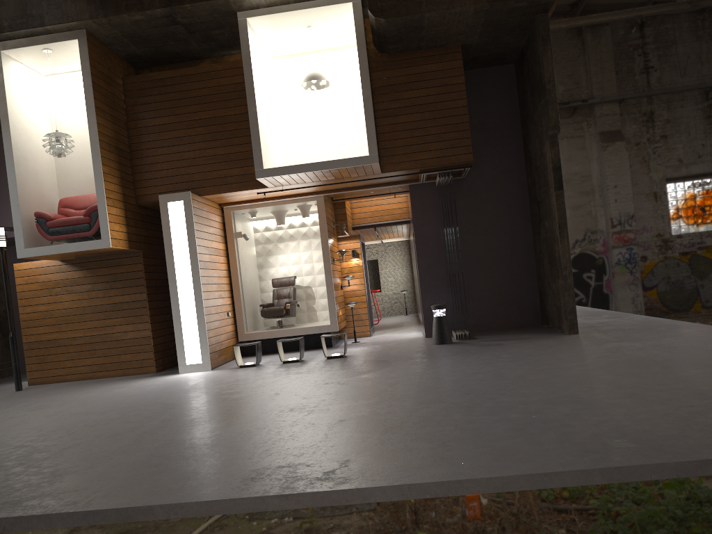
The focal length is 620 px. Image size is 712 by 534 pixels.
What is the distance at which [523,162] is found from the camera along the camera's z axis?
1187 centimetres

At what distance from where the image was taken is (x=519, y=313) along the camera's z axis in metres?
12.0

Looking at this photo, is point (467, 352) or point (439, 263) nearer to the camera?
point (467, 352)

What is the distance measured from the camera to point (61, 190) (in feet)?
36.8

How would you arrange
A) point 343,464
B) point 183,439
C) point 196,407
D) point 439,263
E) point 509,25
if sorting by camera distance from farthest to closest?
point 439,263, point 509,25, point 196,407, point 183,439, point 343,464

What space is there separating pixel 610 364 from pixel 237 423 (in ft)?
13.2

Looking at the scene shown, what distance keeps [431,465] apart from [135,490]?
1.92 meters

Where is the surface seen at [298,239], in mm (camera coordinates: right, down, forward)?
(-1288, -1308, 13832)

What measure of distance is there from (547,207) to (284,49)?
18.2ft

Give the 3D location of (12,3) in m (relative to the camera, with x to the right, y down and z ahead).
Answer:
(-5.41, -4.63, 9.70)

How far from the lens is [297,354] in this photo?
11.6 meters

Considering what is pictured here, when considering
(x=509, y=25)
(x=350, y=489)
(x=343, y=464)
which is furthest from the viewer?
(x=509, y=25)

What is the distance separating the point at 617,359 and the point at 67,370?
30.5 feet

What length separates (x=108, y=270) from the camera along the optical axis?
11159 mm

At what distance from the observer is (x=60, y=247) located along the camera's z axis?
10008 mm

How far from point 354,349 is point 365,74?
481 centimetres

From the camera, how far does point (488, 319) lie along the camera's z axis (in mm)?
12007

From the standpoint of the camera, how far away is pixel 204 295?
10652 millimetres

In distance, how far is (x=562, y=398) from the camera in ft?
17.5

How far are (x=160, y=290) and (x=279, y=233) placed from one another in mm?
3170

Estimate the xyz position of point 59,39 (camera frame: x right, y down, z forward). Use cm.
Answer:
(-477, -416, 992)

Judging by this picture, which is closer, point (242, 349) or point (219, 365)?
point (219, 365)
